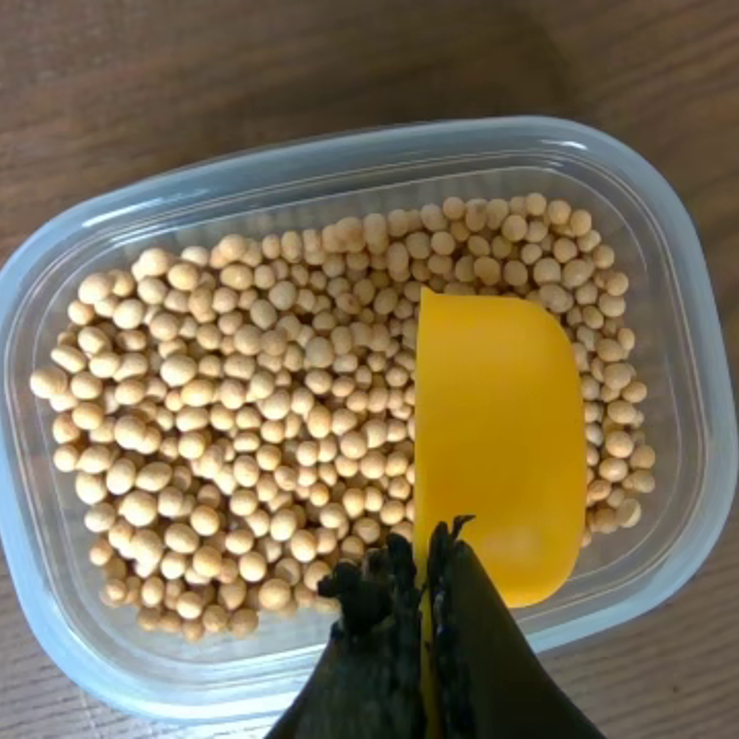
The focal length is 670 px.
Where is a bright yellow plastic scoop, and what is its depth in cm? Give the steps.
Location: (499, 403)
Endpoints: (415, 448), (584, 448)
Span in the image = 584 - 415 = 169 px
Actual span ≈ 3.0 cm
Depth = focal length · actual span / span in the image = 670 · 3.0 / 169 = 11.9 cm
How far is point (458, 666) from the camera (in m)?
0.064
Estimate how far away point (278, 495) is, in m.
0.164
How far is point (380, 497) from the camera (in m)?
0.170
